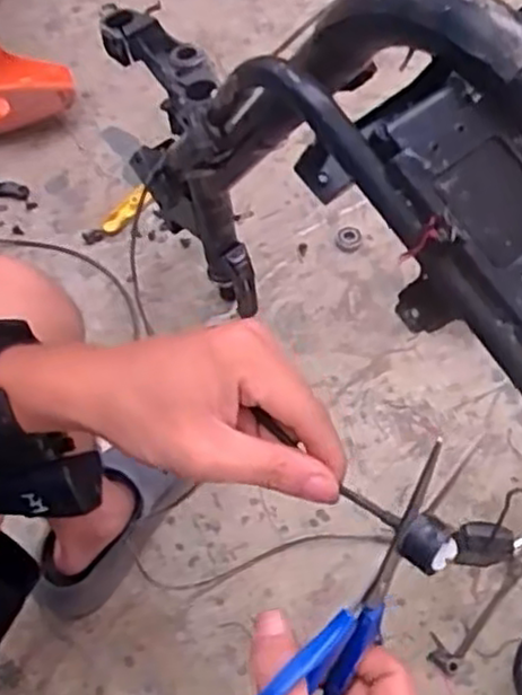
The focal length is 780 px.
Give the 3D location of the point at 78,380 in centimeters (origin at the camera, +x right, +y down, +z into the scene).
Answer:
(-8.4, 1.5, 35.7)

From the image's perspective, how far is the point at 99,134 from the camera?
3.677 feet

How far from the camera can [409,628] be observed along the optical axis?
2.680ft

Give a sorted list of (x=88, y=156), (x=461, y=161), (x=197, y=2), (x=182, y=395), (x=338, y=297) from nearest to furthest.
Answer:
1. (x=182, y=395)
2. (x=461, y=161)
3. (x=338, y=297)
4. (x=88, y=156)
5. (x=197, y=2)

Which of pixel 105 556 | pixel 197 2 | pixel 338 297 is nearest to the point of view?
pixel 105 556

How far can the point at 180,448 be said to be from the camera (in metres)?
0.34

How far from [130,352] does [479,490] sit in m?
0.63

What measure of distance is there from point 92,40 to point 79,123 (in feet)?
0.58

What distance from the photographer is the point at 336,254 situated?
40.13 inches

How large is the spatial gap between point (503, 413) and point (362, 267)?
0.25m

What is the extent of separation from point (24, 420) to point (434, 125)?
0.840 ft

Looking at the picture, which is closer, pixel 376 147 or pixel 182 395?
pixel 182 395

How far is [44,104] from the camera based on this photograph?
1.05 m

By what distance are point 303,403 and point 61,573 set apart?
1.768ft

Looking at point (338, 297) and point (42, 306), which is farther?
point (338, 297)

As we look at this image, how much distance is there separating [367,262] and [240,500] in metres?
0.35

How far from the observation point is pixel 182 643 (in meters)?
0.80

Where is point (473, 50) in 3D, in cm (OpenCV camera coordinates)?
(11.3, -15.8, 41.4)

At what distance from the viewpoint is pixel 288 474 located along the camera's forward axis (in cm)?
34.1

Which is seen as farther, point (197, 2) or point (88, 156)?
point (197, 2)

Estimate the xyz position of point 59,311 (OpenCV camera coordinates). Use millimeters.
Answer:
(-123, -22, 472)

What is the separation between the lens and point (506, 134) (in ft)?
1.38

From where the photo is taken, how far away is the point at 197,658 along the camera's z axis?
0.79m
